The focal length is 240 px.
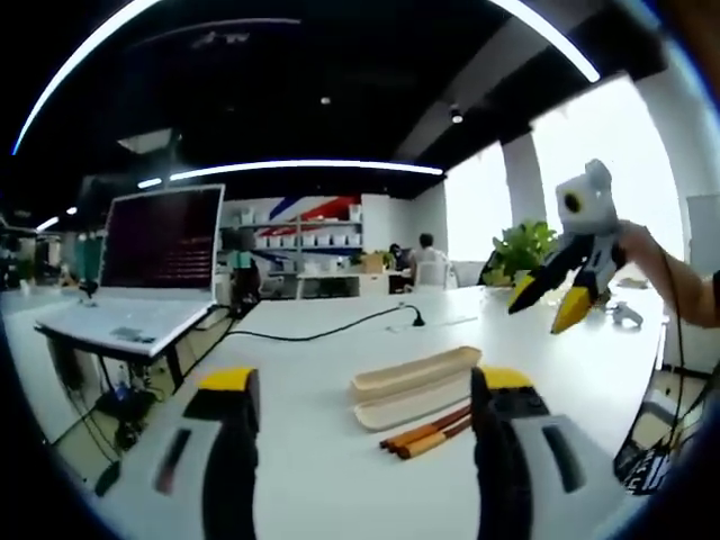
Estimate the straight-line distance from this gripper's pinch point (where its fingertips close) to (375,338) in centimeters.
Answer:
45.4

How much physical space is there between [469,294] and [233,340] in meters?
1.079

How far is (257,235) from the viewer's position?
4699 millimetres

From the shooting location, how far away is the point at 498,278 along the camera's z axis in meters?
1.020

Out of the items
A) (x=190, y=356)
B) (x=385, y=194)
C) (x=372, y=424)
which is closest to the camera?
(x=372, y=424)

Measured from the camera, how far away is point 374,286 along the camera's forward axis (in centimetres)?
309.6

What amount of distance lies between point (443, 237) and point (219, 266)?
170.72 inches

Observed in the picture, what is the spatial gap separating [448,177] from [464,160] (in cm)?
65.5

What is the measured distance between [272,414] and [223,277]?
3739mm

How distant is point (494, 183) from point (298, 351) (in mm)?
3569

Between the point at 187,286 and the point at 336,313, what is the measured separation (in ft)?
1.804

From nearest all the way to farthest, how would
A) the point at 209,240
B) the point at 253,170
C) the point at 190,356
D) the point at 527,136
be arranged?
the point at 209,240 < the point at 190,356 < the point at 527,136 < the point at 253,170

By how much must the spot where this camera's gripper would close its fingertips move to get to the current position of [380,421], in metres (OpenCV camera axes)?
(0.019, 0.134, 0.113)

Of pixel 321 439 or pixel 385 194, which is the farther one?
pixel 385 194

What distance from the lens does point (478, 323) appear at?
2.048 ft

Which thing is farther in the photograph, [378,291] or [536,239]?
[378,291]

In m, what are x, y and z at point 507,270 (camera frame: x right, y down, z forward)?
(0.651, 0.017, 0.948)

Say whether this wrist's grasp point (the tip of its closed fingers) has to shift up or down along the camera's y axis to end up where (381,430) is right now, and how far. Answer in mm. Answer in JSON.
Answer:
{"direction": "down", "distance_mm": 136}

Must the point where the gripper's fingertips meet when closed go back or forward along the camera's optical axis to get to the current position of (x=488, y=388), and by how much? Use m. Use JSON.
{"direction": "back", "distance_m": 0.045}

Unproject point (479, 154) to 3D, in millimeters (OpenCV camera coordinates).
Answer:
(1836, -1821, 3197)

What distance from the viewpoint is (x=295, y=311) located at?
2.822 feet

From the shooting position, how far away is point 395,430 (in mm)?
220

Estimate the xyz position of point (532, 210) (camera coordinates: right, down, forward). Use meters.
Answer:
(2.023, -0.681, 2.293)

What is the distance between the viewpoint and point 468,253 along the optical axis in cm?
375.2

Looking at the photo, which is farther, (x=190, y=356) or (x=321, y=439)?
(x=190, y=356)

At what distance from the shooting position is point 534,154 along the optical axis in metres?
2.097

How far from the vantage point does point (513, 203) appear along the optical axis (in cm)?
258.4
